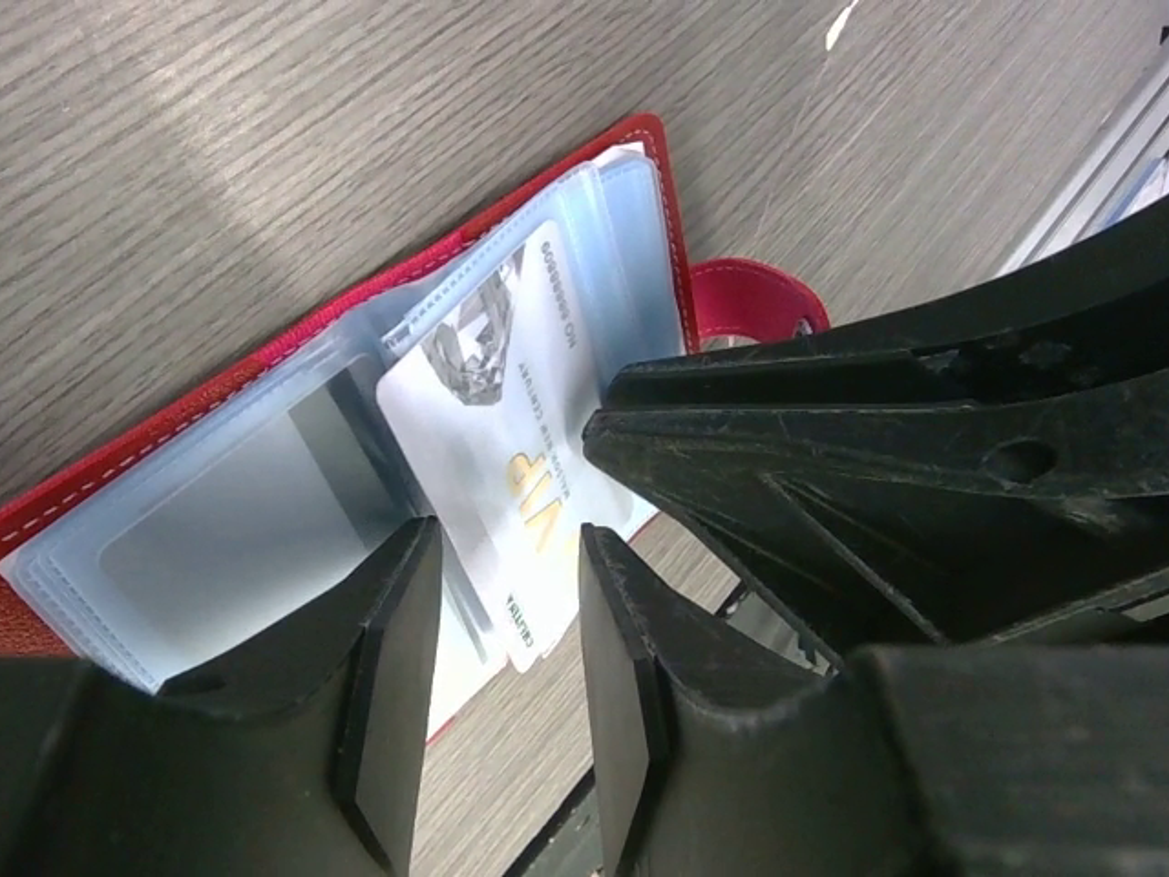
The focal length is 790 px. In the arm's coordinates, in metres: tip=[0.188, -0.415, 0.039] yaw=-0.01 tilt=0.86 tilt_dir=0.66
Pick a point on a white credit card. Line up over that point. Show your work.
White credit card: pixel (490, 397)
Where the gripper would land: (466, 517)
Offset right in the picture ≈ 0.007 m
Offset up in the picture ≈ 0.024 m
Picture right, in the arm's axes = (cos(yaw), sin(yaw)) = (cos(-0.01), sin(-0.01)) = (1.000, -0.010)
Picture up, in the arm's axes = (-sin(yaw), cos(yaw)) = (0.010, 1.000)
Move = offset right · picture right + offset up · picture up = 0.007 · (1.000, -0.010) + 0.024 · (0.010, 1.000) = (0.007, 0.024) m
New position = tip + move = (0.188, -0.415) + (0.007, 0.024) = (0.195, -0.391) m
Distance to move = √(0.007² + 0.024²) = 0.025 m
Already lined up (within 0.02 m)? 0.025 ≥ 0.02, so no
